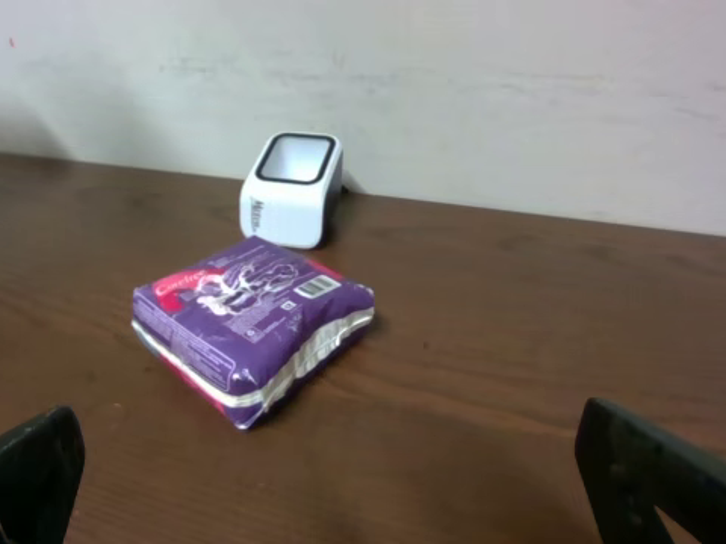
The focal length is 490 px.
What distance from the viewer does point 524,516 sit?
10.35 inches

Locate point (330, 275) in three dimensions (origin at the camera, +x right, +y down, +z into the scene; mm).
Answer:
(-24, 3, 350)

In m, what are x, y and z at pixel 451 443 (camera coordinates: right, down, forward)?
(0.053, 0.103, 0.301)

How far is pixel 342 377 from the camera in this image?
34.6 centimetres

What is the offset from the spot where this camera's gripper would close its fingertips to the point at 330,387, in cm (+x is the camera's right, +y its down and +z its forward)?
(-1.5, 4.4, 24.0)

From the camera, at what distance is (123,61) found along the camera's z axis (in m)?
0.613

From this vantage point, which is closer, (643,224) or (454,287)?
(454,287)

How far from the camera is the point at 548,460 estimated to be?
0.294 metres

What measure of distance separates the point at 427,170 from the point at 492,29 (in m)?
0.162

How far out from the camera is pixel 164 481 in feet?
0.868

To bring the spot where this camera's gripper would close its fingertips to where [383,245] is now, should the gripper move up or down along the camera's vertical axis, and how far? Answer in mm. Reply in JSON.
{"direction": "up", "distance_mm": 62}

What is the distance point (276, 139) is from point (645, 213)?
411mm

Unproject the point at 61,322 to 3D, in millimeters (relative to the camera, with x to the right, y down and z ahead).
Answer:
(-246, 41, 379)

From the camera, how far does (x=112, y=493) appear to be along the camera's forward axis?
256 mm

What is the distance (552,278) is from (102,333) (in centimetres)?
39.4

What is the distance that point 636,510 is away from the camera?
8.7 cm

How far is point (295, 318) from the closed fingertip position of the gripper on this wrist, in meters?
0.216

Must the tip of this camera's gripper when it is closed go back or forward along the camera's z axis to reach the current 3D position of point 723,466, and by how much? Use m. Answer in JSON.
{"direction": "back", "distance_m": 0.022}

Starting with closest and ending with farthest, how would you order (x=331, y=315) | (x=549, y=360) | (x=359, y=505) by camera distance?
1. (x=359, y=505)
2. (x=331, y=315)
3. (x=549, y=360)

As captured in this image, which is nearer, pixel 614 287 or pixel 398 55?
pixel 614 287

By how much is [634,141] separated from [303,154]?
34.2 cm

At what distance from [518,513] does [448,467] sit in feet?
0.136

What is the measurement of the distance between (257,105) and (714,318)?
0.516 m

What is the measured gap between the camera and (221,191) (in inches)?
24.47

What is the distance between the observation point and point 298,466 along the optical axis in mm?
279

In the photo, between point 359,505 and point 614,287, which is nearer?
point 359,505

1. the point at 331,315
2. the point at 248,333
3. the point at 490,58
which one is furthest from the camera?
the point at 490,58
